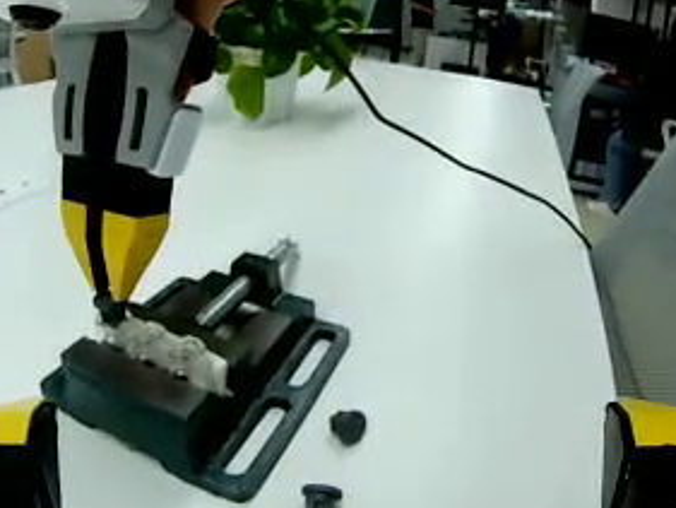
- In this picture, how far from the camera is the dark vise @ <253, 398>?
A) 0.267 m B) 0.141 m
- A
- In this picture, how far from the camera is point <472, 384>?
A) 0.467 m B) 0.309 m
- B
- In this picture, how far from the camera is point <593, 434>?
A) 0.167 m B) 0.105 m C) 0.426 m D) 0.267 m
- D
- In this picture, how far from the camera is point <665, 244>?
A) 0.573 m B) 0.384 m
- B
- In this picture, how far from the camera is point <164, 68>?
A) 0.186 m B) 0.294 m C) 0.117 m
- A
- In this picture, how far from the camera is point <102, 217>?
A) 0.345 m B) 0.537 m C) 0.836 m D) 0.222 m
- D
- What's the distance from my viewpoint to point <366, 410>?
A) 0.030 m B) 0.281 m C) 0.133 m D) 0.063 m
- B
- How far does the camera sit from point <412, 424>?
A) 0.434 m B) 0.689 m C) 0.274 m D) 1.094 m
- C
